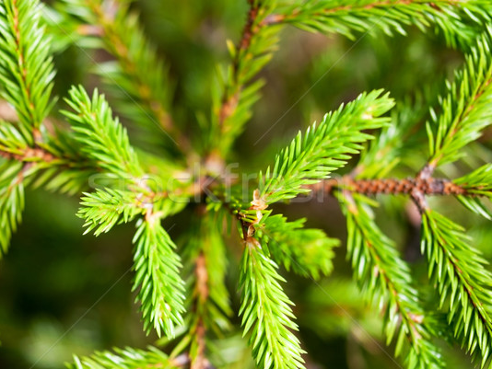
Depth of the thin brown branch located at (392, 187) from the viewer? 23.7 centimeters
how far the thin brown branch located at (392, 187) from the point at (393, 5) 6.2 centimeters
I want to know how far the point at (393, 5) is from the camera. 23.1 centimeters
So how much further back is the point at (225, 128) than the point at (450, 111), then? 3.6 centimeters
